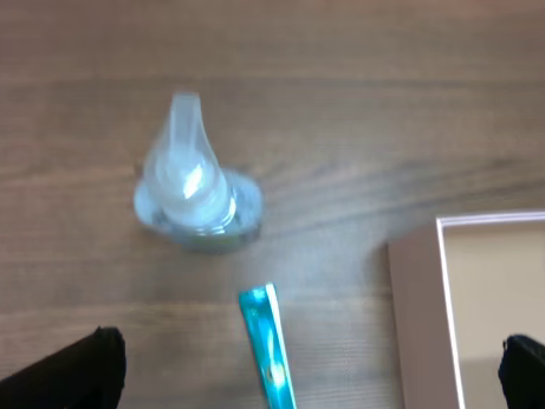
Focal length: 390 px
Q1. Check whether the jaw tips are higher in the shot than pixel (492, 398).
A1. Yes.

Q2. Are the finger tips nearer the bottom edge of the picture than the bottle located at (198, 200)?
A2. Yes.

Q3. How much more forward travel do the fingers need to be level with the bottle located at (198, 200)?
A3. Estimated 5 inches.

